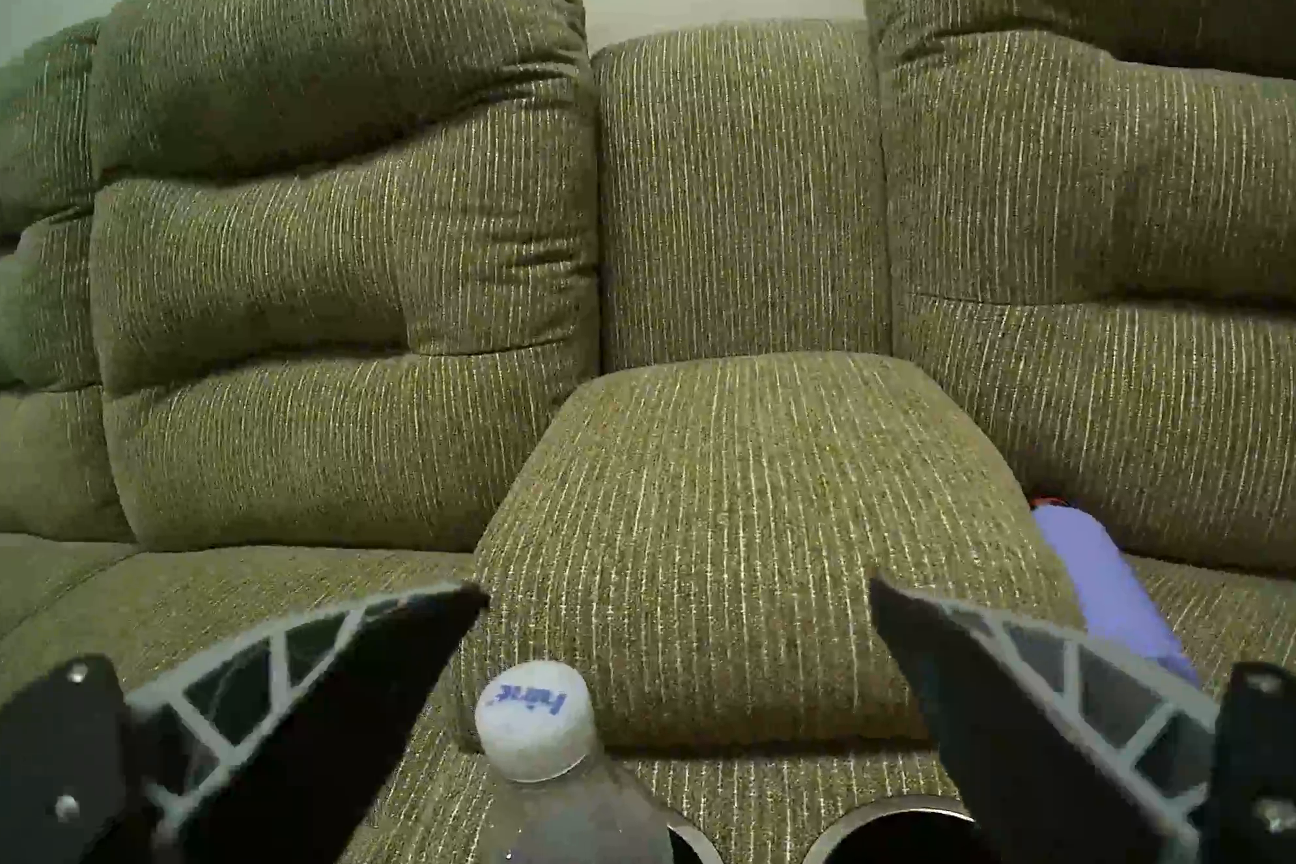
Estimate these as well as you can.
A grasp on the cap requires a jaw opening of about 0.033 meters.
